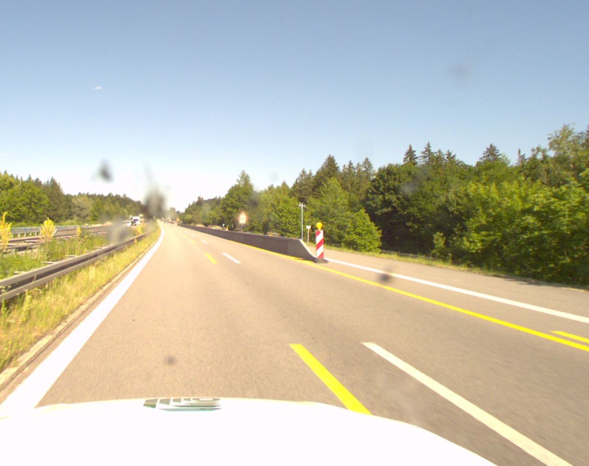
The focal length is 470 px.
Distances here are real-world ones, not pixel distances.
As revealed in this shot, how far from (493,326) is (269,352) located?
3.52 metres

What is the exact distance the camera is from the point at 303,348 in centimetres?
588

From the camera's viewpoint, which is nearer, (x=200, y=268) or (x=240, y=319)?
(x=240, y=319)

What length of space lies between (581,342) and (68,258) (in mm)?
9569

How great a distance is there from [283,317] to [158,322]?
1.97m

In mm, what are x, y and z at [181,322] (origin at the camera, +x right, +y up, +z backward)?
(-1768, -1354, -7014)

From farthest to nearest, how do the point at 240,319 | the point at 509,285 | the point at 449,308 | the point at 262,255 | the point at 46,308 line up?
the point at 262,255 → the point at 509,285 → the point at 449,308 → the point at 240,319 → the point at 46,308

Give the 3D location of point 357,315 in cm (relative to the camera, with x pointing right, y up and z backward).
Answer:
(88, -129, -801)

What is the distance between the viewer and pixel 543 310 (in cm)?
898

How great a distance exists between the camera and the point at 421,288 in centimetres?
1136

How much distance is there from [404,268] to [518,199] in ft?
21.0

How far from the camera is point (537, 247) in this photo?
52.2 feet

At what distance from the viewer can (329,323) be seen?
24.1 feet

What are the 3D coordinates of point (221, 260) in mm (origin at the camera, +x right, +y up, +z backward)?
(-3097, -1101, -18896)

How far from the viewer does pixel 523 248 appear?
1694cm

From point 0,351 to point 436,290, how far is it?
348 inches

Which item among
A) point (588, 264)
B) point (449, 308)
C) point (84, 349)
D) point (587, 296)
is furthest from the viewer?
point (588, 264)

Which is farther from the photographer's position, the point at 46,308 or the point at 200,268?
the point at 200,268

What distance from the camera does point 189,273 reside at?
45.6ft

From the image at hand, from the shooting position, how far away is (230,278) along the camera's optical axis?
42.4ft

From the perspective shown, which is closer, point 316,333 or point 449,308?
point 316,333

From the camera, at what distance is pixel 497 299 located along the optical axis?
32.9ft

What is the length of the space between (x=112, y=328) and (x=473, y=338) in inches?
187
